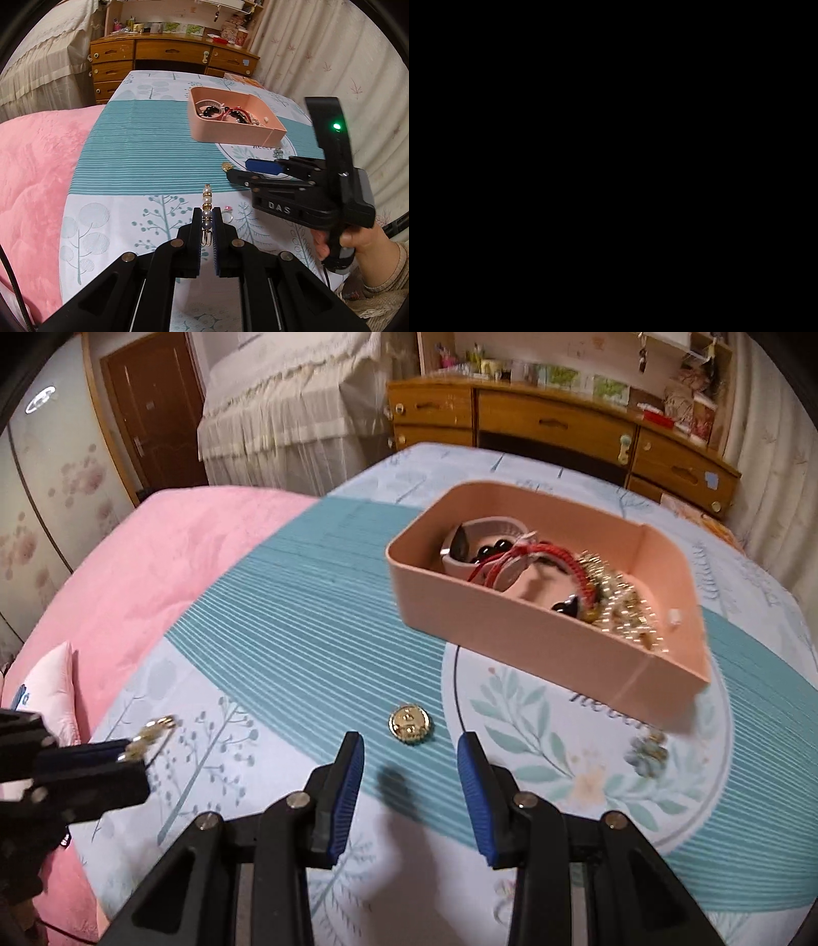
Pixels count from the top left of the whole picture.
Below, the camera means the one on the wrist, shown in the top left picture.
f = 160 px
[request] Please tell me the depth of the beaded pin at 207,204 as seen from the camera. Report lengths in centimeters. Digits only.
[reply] 12.5
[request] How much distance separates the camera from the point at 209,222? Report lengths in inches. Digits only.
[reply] 4.5
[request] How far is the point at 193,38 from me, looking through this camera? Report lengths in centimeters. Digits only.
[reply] 74.4
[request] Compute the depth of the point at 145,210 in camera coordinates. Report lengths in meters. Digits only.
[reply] 0.174
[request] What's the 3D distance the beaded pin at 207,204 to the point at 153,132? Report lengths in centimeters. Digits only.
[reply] 17.9
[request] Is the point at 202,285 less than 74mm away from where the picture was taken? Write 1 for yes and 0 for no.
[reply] 0
